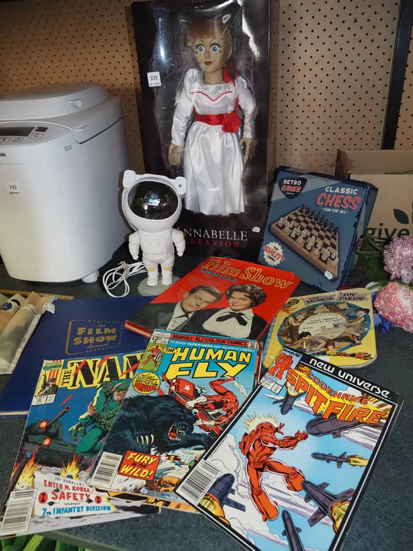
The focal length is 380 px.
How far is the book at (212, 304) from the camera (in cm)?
71.6
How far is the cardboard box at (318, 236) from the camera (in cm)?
79.0
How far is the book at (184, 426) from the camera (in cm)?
51.0
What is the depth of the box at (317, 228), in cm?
79.0
